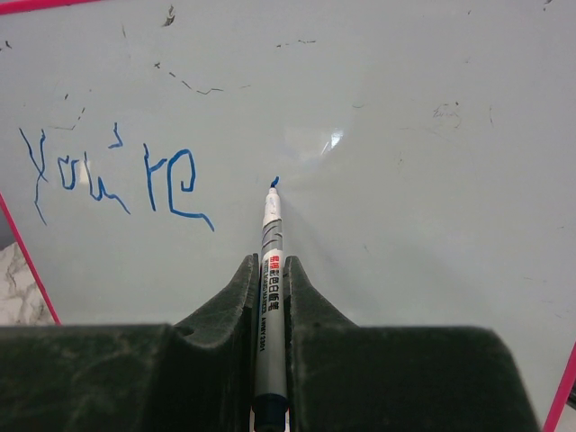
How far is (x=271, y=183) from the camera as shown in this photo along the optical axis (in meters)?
0.20

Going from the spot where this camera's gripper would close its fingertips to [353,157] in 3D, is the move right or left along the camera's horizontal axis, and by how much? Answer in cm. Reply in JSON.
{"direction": "right", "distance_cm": 3.8}

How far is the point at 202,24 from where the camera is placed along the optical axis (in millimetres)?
177

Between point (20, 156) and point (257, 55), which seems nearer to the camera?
point (257, 55)

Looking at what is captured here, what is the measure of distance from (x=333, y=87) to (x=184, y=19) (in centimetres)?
8.5

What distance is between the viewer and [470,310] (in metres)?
0.20

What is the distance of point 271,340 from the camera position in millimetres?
101

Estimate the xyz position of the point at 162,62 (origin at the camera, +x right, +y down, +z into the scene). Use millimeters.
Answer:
(-71, -86, 193)

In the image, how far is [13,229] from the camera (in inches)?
11.82

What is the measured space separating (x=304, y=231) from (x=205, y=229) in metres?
0.07

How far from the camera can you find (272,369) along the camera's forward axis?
0.307ft

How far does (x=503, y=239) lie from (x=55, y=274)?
0.35 m

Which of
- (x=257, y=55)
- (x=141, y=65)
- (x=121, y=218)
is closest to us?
(x=257, y=55)

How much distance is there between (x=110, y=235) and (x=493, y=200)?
10.02 inches

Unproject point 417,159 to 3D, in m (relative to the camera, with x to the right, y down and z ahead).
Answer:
(0.062, -0.029, 0.172)

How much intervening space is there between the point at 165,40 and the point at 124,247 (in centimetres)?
15.3

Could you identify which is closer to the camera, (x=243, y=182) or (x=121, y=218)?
(x=243, y=182)

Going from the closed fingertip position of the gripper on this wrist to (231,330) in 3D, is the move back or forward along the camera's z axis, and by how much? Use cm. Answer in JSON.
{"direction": "back", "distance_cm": 7.5}

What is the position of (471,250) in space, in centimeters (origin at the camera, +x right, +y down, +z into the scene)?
(9.4, 1.7, 18.3)

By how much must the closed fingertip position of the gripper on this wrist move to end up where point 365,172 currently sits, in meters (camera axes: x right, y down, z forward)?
(0.045, -0.043, 0.034)

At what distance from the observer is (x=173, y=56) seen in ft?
0.62

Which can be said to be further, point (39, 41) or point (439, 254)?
point (39, 41)

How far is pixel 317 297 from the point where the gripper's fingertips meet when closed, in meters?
0.05

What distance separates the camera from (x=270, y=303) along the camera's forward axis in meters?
0.12

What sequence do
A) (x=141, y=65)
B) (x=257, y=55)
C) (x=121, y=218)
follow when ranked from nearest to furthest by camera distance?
(x=257, y=55)
(x=141, y=65)
(x=121, y=218)

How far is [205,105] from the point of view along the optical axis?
0.643 feet

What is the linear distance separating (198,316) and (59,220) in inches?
9.89
